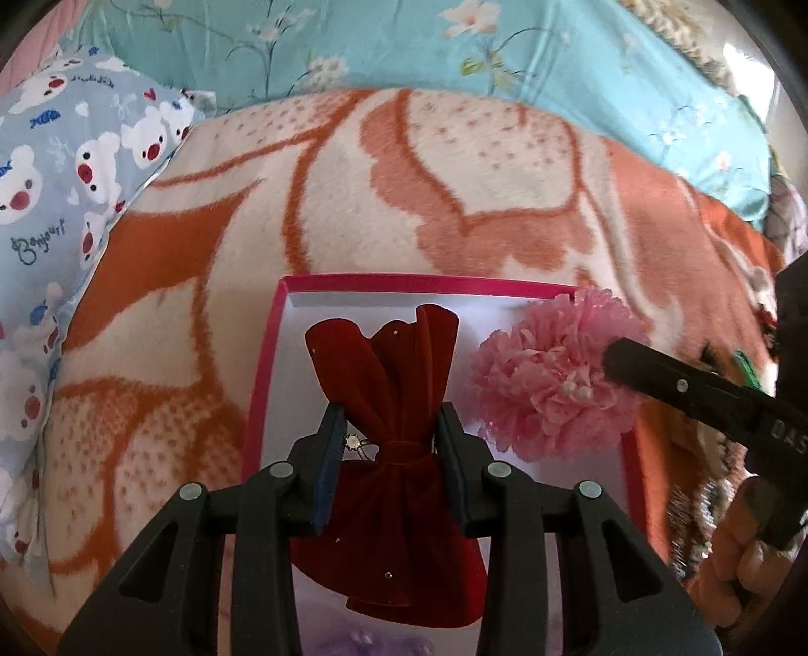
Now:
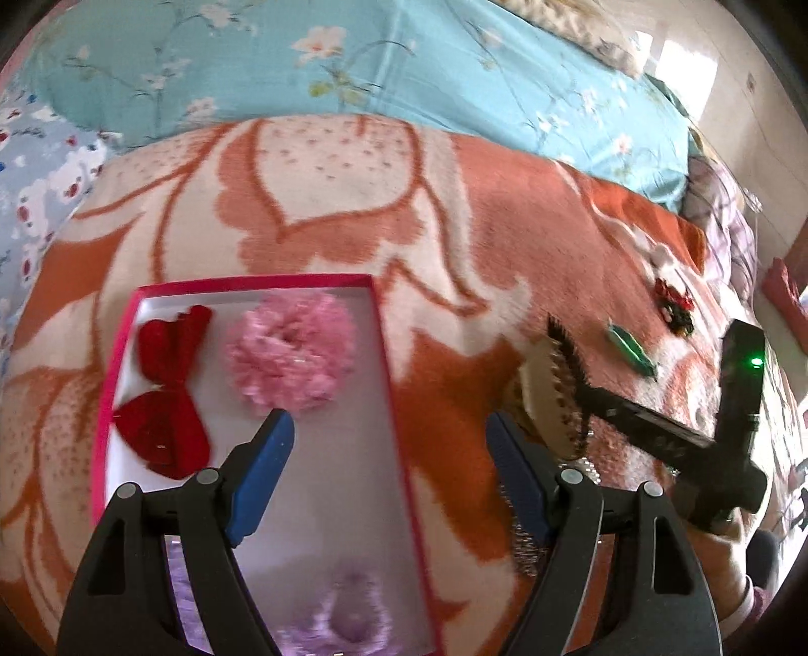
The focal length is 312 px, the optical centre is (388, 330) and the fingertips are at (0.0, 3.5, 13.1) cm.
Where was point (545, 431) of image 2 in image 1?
[709, 458]
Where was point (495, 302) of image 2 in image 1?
[658, 321]
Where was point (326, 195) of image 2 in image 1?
[498, 186]
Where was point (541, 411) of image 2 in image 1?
[706, 437]
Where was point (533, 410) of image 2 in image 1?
[702, 437]
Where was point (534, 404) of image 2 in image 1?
[702, 430]
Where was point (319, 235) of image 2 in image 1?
[505, 232]
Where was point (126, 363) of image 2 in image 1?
[274, 384]
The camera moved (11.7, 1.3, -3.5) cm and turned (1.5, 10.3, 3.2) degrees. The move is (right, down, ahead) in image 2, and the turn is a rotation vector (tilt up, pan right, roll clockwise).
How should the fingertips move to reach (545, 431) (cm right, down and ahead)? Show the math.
In image 1: (709, 458)
Lens distortion: too large to triangulate
Depth ≈ 20.8 cm
Right of the camera ≈ 12.0 cm
Down from the camera ≈ 7.8 cm
Offset = (right, down, depth) − fingertips = (12.0, 7.8, 20.8) − (0.0, 3.5, 13.1) = (12.0, 4.3, 7.7) cm
Would the fingertips close on that exact spot? no
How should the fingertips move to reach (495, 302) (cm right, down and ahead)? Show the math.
In image 1: (658, 321)
Lens distortion: too large to triangulate
Depth ≈ 30.9 cm
Right of the camera ≈ 11.1 cm
Down from the camera ≈ -2.9 cm
Offset = (right, down, depth) − fingertips = (11.1, -2.9, 30.9) − (0.0, 3.5, 13.1) = (11.1, -6.4, 17.8) cm
Would the fingertips close on that exact spot? no
